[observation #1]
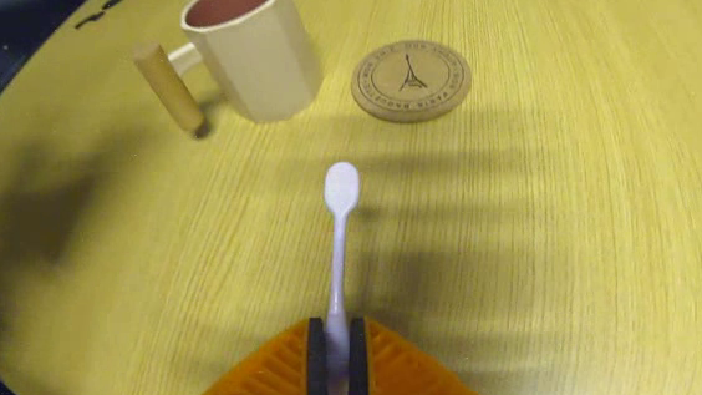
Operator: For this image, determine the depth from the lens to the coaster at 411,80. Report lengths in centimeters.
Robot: The distance from the camera to the coaster at 411,80 is 29 centimetres.
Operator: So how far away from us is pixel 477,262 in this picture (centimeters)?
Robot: The depth of pixel 477,262 is 21 centimetres.
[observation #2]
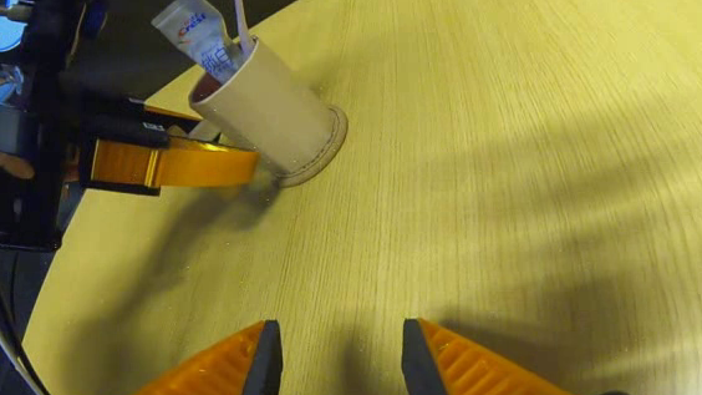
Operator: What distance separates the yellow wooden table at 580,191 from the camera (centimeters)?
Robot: From the lens, the yellow wooden table at 580,191 is about 18 centimetres away.
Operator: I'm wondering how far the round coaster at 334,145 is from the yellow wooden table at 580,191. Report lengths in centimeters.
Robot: Measured in 3D, the distance from the yellow wooden table at 580,191 to the round coaster at 334,145 is 19 centimetres.
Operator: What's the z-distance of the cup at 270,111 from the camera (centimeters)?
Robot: The camera sees the cup at 270,111 at a depth of 28 centimetres.
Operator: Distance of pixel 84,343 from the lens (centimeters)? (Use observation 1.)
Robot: The camera is separated from pixel 84,343 by 24 centimetres.
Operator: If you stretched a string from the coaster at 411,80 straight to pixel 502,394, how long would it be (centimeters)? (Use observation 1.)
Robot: A straight line from the coaster at 411,80 to pixel 502,394 would be 25 centimetres long.
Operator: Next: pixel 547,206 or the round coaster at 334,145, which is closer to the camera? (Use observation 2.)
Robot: Checking pixel 547,206 against the round coaster at 334,145, the one with less depth is pixel 547,206.
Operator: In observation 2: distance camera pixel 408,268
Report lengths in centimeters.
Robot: Pixel 408,268 appears at a camera distance of 22 centimetres.
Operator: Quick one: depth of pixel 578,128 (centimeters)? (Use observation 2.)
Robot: The depth at pixel 578,128 is 20 centimetres.
